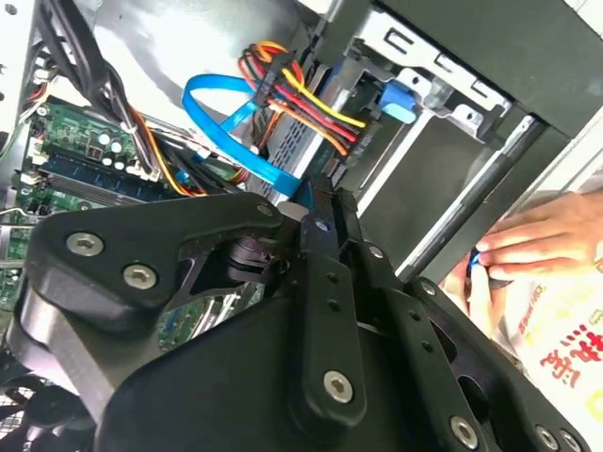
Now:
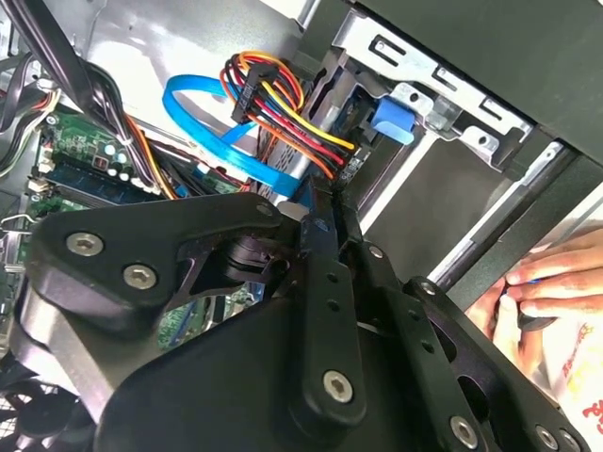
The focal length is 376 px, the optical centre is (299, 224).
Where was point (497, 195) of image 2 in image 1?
[478, 164]
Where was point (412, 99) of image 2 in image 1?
[414, 82]
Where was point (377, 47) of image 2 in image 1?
[390, 38]
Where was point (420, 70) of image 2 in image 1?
[425, 57]
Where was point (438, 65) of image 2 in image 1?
[439, 52]
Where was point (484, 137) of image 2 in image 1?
[471, 114]
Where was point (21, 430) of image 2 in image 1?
[30, 422]
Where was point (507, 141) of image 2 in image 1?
[490, 116]
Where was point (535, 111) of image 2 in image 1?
[516, 90]
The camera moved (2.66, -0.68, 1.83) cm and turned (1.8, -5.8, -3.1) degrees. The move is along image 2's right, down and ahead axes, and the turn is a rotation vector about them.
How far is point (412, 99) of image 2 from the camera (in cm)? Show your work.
Same point in image 1: (414, 82)
Lens distortion: small
Without the rotation = (414, 82) rotated by (-1.8, 5.8, 3.1) degrees = (463, 98)
Disparity in x = 463 - 412 = 51 px
Pixels from centre = 463 - 299 = 164 px
Depth = (focal length * move right - pixels from centre * move ahead) / disparity = (376 * 2.66 - 164 * 1.83) / 51 = (1000.16 - 300.12) / 51 = 700.04 / 51 = 13.7 cm
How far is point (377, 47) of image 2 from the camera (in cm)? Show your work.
Same point in image 1: (390, 38)
Lens distortion: small
Without the rotation = (390, 38) rotated by (-1.8, 5.8, 3.1) degrees = (440, 53)
Disparity in x = 440 - 377 = 63 px
Pixels from centre = 440 - 299 = 141 px
Depth = (focal length * move right - pixels from centre * move ahead) / disparity = (376 * 2.66 - 141 * 1.83) / 63 = (1000.16 - 258.03) / 63 = 742.13 / 63 = 11.8 cm
